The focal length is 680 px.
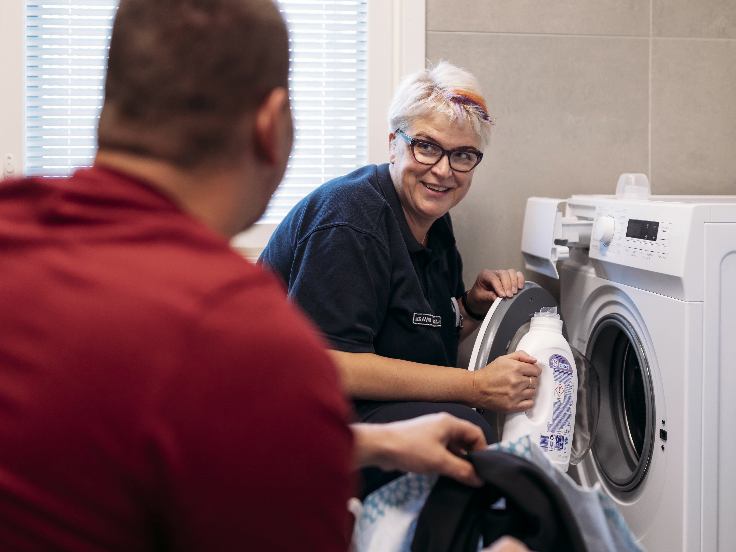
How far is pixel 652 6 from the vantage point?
2.03 meters

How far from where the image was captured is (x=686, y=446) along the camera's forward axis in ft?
4.18

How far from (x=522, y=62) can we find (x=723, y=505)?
4.34 feet

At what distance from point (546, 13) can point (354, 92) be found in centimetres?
62

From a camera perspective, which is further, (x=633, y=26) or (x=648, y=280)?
(x=633, y=26)

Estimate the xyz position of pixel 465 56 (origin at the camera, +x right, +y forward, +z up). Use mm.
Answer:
(288, 1998, 649)

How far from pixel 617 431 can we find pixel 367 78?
1209 mm

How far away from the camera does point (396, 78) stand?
2004 mm

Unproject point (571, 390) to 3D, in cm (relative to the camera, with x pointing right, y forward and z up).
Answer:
(44, 146, -25)

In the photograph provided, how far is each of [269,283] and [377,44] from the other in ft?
5.50

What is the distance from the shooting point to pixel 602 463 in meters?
1.65

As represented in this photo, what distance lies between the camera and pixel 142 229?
0.47 m

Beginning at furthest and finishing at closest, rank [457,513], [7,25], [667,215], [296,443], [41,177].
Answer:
[7,25]
[667,215]
[457,513]
[41,177]
[296,443]

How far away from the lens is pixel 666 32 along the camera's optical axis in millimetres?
2036

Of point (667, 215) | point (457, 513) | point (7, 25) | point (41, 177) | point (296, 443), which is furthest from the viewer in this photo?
point (7, 25)

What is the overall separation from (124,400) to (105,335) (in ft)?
0.13

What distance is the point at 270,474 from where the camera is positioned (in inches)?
17.1

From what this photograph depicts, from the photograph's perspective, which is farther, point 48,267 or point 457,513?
point 457,513

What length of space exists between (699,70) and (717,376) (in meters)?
1.19

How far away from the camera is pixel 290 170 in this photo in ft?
6.76

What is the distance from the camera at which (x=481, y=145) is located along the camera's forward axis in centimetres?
156

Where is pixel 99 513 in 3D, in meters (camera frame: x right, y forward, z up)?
(-0.17, 0.44, -0.15)

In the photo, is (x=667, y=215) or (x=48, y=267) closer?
(x=48, y=267)
